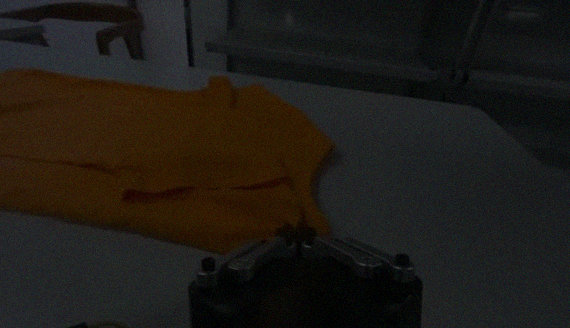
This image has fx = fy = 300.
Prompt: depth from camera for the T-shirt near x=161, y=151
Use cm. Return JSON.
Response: {"estimate_cm": 32.5}

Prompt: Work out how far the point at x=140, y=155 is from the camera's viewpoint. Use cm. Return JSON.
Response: {"estimate_cm": 31.3}

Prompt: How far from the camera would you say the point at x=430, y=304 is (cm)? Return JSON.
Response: {"estimate_cm": 21.3}

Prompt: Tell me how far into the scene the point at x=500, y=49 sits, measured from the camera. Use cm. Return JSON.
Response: {"estimate_cm": 121.9}

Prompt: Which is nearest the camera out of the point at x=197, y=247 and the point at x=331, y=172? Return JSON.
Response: {"estimate": "point at x=197, y=247"}

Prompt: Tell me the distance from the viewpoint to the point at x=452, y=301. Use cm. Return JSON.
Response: {"estimate_cm": 21.7}

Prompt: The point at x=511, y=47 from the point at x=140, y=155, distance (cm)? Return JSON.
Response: {"estimate_cm": 150.1}

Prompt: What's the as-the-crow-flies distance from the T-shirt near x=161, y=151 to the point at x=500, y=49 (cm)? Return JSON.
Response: {"estimate_cm": 144.5}

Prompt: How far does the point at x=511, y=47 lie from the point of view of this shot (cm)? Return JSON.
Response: {"estimate_cm": 121.9}

